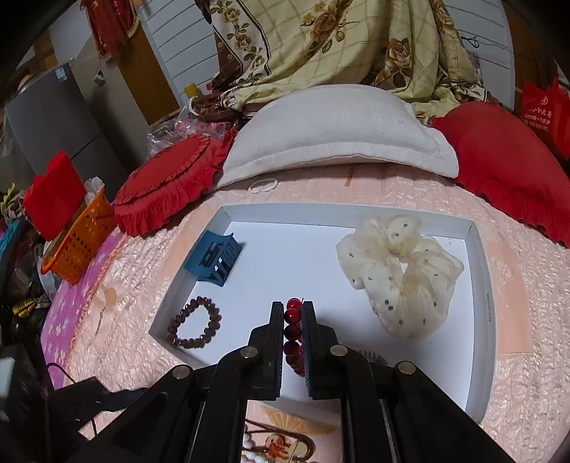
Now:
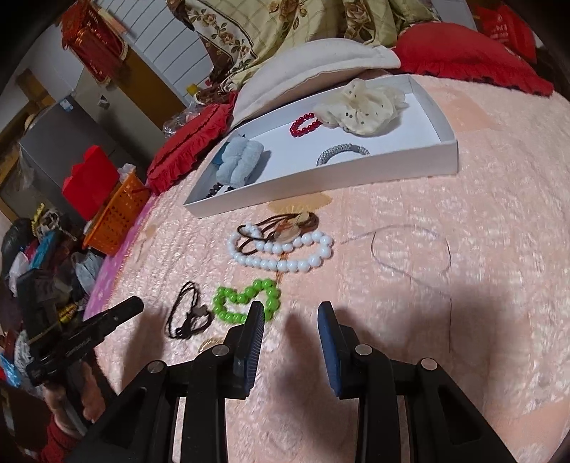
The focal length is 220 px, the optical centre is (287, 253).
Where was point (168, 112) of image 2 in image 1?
[159, 110]
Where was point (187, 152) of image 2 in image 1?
[158, 206]
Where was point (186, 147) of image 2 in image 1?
[158, 199]
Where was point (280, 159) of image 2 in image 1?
hidden
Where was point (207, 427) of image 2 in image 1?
on the gripper
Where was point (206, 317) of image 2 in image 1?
out of view
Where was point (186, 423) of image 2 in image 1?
on the gripper
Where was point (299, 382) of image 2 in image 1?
out of view
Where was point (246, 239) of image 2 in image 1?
hidden
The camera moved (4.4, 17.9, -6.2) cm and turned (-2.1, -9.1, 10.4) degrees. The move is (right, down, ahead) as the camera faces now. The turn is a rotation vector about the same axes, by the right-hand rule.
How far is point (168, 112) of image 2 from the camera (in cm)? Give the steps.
Same point in image 1: (159, 110)
Lens distortion: too large to triangulate
Estimated depth ≈ 112.4 cm
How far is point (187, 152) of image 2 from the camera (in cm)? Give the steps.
Same point in image 1: (158, 206)
Lens distortion: too large to triangulate
Estimated depth ≈ 44.5 cm
